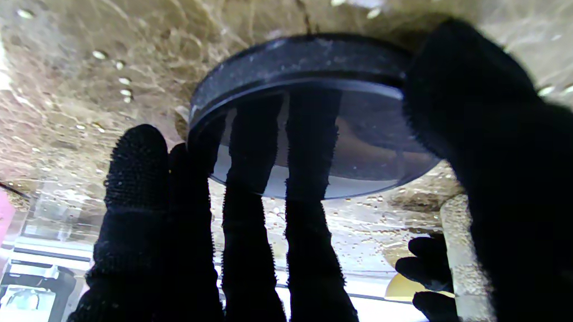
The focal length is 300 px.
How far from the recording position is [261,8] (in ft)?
0.23

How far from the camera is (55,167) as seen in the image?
151 millimetres

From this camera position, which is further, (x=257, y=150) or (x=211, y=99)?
(x=257, y=150)

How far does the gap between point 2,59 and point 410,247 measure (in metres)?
0.28

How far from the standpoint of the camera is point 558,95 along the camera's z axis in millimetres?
96

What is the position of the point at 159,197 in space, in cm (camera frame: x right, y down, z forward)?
(-4.4, 1.2, 10.1)

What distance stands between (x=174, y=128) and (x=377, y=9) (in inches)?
3.20

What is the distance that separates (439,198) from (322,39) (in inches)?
5.30

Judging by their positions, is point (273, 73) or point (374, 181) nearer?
point (273, 73)

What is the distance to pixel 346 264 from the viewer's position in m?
0.41

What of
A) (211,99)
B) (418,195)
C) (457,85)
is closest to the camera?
(457,85)

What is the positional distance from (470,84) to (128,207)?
0.329 feet

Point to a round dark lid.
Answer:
(312, 112)

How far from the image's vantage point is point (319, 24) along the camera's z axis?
0.248ft

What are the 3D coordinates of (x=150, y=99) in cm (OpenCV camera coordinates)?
(-4.6, -2.1, 10.0)

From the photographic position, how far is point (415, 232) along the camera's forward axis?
9.63 inches

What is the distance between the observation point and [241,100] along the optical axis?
89 millimetres

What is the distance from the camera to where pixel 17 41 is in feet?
0.25
